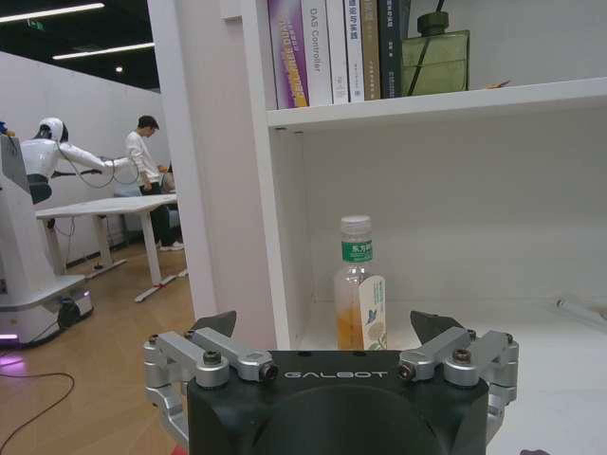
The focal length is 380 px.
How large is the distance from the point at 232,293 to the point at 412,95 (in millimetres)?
515

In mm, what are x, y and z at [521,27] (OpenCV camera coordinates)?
(345, -327, 584)

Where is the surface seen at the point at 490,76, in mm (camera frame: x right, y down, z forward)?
(308, -258, 606)

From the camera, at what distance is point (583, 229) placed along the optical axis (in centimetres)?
63.2

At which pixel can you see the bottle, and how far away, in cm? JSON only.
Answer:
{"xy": [359, 285], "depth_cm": 48.2}

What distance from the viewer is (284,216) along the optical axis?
1.676ft

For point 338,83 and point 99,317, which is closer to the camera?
point 338,83

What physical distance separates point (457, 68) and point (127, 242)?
202.06 inches

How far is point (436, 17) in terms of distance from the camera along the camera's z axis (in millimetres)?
492

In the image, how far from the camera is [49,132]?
2.636 m

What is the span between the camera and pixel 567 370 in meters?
0.466

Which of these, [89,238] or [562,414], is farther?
[89,238]

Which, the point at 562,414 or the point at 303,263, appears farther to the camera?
the point at 303,263

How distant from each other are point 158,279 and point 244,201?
269.8 cm

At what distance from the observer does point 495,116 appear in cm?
57.2

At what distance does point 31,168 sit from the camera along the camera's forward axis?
2.445m

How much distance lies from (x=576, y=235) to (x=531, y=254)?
77mm

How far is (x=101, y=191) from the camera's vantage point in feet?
14.440
